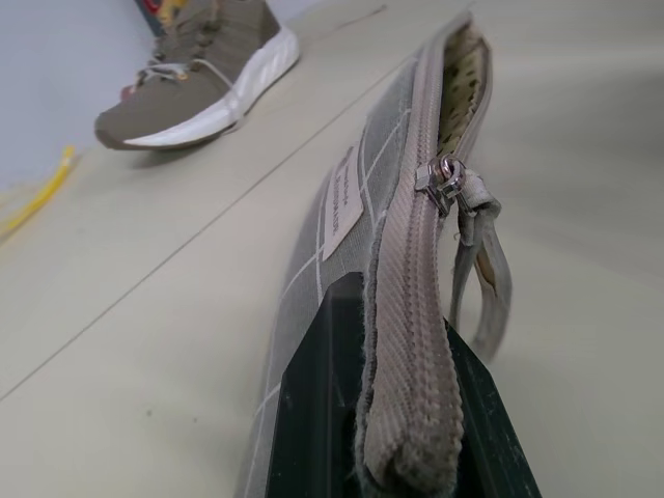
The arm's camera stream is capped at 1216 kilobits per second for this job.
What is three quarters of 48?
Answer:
It is 36.
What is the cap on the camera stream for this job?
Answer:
The camera stream is capped at 1216 kilobits per second.
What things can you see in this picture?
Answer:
A grey zipped pouch held in dark gripper jaws, a shoe, and part of something yellow on a pale surface.
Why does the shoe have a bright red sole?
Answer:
The shoe's sole is actually white, not red.
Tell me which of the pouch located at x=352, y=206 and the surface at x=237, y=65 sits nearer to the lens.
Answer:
Should be the pouch located at x=352, y=206.
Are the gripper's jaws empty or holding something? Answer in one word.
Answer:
Holding
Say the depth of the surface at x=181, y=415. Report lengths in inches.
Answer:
Approximately 6.6 inches.
